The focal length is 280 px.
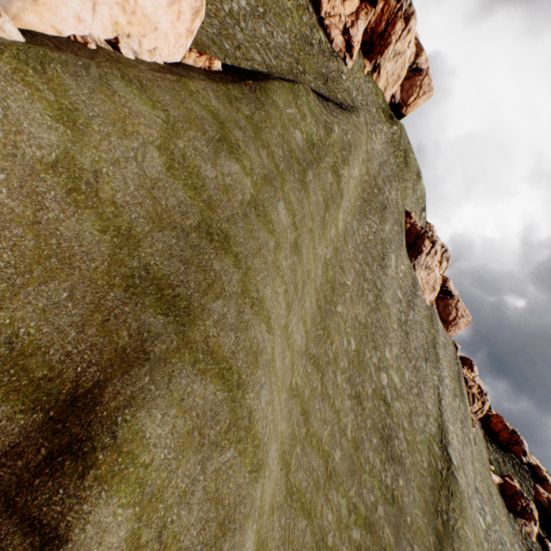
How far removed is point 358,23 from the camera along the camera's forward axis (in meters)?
45.5

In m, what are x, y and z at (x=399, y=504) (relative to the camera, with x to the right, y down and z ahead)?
(9.21, 16.93, 20.41)

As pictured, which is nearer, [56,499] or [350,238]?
[56,499]

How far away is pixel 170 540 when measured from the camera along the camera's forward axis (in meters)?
7.23

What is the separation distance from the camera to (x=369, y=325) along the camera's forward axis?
27766 millimetres

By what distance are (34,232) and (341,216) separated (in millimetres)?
23219

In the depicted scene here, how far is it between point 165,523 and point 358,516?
50.0 feet

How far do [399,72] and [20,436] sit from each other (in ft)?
235

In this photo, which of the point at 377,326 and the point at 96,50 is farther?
the point at 377,326

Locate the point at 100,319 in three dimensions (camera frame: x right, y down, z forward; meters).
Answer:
(-4.70, 1.19, 7.39)

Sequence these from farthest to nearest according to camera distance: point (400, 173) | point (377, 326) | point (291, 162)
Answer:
point (400, 173) → point (377, 326) → point (291, 162)

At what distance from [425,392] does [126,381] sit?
35.2 metres

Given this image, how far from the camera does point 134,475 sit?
6379mm

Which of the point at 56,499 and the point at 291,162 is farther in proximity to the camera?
the point at 291,162

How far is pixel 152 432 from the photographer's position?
6895 millimetres

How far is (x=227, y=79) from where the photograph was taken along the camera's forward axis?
16.2 m

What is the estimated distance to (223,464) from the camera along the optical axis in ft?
27.9

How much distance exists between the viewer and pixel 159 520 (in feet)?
22.9

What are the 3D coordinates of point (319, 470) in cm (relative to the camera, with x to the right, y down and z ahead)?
(251, 1106, 1562)

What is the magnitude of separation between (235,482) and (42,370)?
654cm

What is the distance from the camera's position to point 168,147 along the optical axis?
10227 mm

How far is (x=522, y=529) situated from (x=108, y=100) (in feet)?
227

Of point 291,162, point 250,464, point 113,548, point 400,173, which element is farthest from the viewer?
point 400,173
